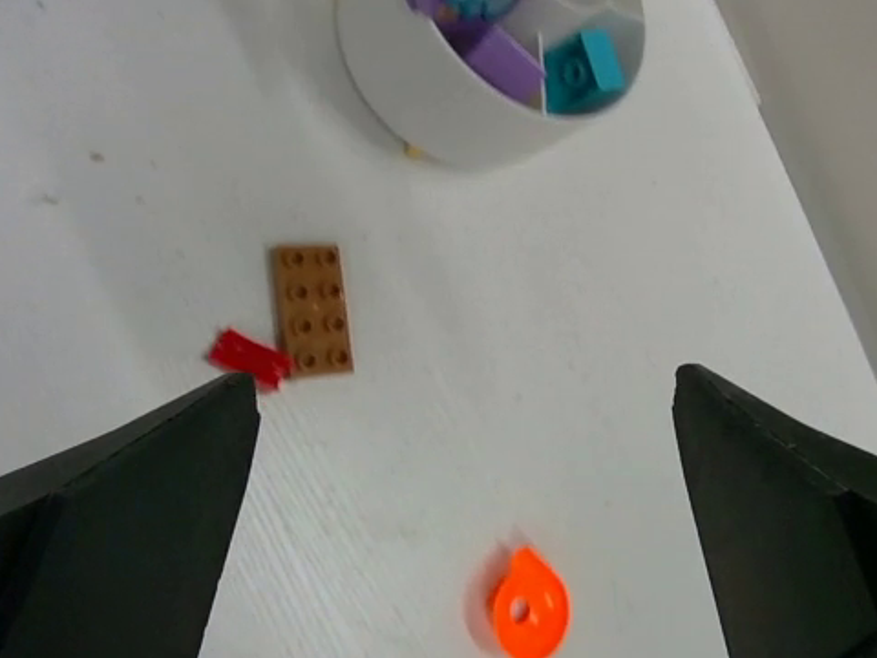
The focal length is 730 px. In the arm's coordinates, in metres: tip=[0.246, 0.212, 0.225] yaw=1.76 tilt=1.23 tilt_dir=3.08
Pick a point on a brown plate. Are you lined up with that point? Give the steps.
Brown plate: pixel (309, 309)
Going straight down, the gripper lands at: (211, 446)
Error right in the picture ≈ 0.036 m
Error up in the picture ≈ 0.063 m
Picture right, in the arm's axes = (cos(yaw), sin(yaw)) = (cos(1.76), sin(1.76)) = (-0.188, 0.982)
Picture up, in the arm's axes = (-sin(yaw), cos(yaw)) = (-0.982, -0.188)
Move = error right × picture right + error up × picture up = 0.036 × (-0.188, 0.982) + 0.063 × (-0.982, -0.188) = (-0.069, 0.024) m
New position = tip + move = (0.246, 0.212) + (-0.069, 0.024) = (0.177, 0.236) m
Distance to move = √((-0.069)² + 0.024²) = 0.073 m
Lined up (within 0.02 m)? 0.073 ≥ 0.02, so no
